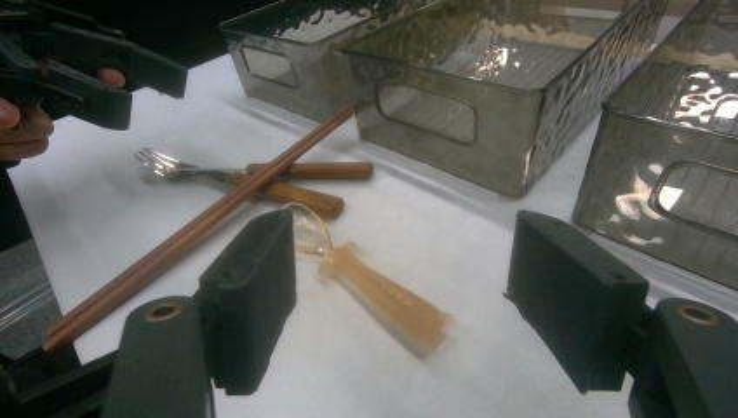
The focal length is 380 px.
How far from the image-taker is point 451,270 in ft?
0.702

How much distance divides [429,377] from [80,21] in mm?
327

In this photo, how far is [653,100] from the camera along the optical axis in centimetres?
27.2

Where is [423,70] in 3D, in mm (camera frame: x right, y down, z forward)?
(35, -86, 236)

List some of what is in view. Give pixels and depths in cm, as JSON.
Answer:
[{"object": "fork", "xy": [307, 199], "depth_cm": 26.2}]

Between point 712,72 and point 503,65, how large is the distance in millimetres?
175

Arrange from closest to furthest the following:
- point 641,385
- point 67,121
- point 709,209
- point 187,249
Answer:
1. point 641,385
2. point 709,209
3. point 187,249
4. point 67,121

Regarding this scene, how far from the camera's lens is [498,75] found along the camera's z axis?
0.377m

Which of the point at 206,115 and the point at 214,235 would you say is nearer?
the point at 214,235

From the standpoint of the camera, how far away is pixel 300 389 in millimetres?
175

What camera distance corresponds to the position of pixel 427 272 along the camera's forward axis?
8.48 inches

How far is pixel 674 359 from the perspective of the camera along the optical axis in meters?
0.055

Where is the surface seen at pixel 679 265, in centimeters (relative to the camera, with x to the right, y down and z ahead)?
(15.9, 2.9, 19.2)

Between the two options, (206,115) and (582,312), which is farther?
(206,115)

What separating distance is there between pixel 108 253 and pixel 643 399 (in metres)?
0.303

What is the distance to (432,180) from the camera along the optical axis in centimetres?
27.4

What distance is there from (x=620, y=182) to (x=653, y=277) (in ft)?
0.173

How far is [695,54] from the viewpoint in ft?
1.100
